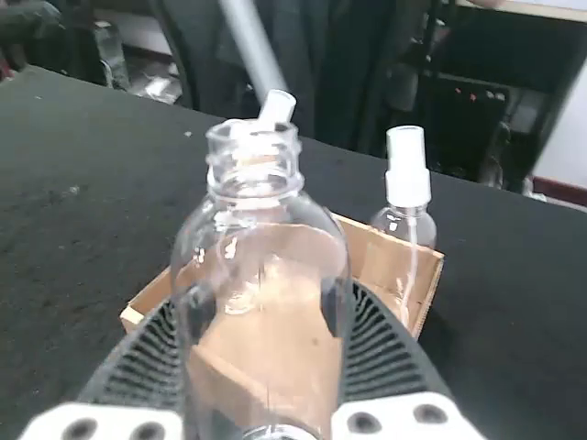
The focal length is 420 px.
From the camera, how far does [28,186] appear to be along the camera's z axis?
0.446 metres

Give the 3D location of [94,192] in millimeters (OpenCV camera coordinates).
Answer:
(-204, -24, 439)

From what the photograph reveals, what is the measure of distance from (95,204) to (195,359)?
1.215 ft

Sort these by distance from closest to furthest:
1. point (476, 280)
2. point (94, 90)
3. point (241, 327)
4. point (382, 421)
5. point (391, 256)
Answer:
point (382, 421)
point (241, 327)
point (391, 256)
point (476, 280)
point (94, 90)

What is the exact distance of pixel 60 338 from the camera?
31.4 centimetres

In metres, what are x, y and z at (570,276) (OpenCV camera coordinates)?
(0.249, 0.053, 0.369)

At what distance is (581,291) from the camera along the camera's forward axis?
35.6 cm

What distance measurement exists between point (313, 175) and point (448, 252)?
0.170m

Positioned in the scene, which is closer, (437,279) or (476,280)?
(437,279)

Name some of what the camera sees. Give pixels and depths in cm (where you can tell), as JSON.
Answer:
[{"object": "capped bottle", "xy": [404, 196], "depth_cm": 23.5}, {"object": "cardboard box", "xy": [404, 266]}, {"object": "uncapped bottle", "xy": [261, 293]}]

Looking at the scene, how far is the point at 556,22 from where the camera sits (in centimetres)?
117.6

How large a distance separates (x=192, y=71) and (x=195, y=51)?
0.038 metres

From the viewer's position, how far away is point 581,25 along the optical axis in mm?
1176

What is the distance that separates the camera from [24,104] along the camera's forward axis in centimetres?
58.1

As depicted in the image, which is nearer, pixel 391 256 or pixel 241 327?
pixel 241 327

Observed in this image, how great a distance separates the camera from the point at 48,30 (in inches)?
67.73

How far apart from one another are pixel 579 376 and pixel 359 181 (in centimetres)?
26.4

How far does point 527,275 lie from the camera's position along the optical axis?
369mm
